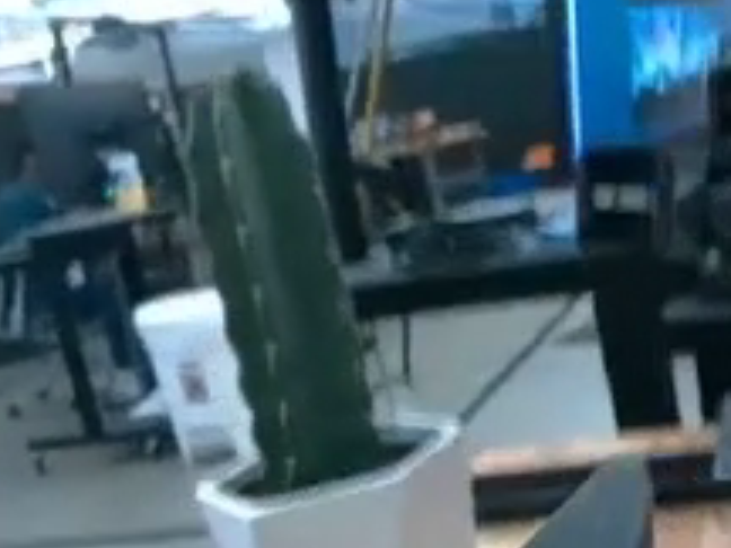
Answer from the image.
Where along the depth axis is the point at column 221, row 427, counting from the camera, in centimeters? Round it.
Roughly 443 centimeters.
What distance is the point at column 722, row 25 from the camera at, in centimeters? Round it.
Roughly 137 centimeters.
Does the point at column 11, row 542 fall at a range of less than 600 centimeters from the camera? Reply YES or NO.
YES.
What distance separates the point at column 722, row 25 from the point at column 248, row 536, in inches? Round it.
Roughly 42 inches.
